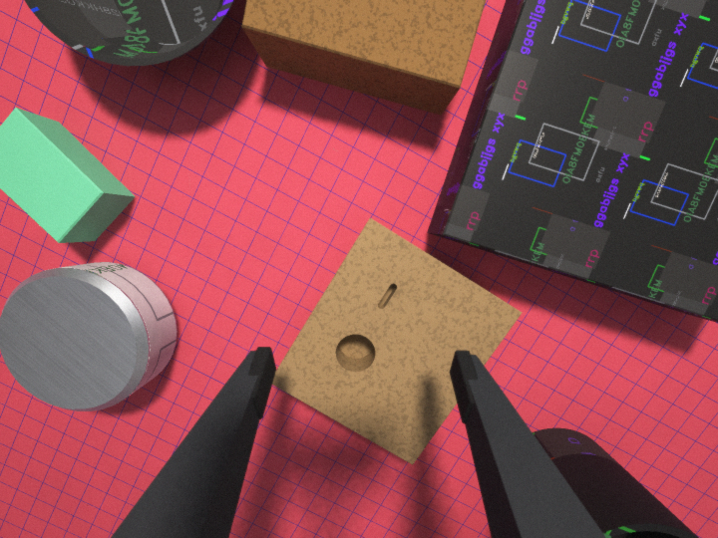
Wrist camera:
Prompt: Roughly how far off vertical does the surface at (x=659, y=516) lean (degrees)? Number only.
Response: 1

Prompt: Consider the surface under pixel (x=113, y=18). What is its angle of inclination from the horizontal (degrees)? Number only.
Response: 50

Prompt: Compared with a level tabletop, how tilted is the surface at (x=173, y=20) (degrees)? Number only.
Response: 0

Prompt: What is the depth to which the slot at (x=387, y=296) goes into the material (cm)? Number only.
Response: 0.8

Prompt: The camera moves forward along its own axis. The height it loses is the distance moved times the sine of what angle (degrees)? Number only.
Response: 82

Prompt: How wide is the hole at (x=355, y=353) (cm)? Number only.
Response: 2.3

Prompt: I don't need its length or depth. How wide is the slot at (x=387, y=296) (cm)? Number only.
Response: 0.4

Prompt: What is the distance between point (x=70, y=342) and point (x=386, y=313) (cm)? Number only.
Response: 17.5

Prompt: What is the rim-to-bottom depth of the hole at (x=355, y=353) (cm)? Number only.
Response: 1.9

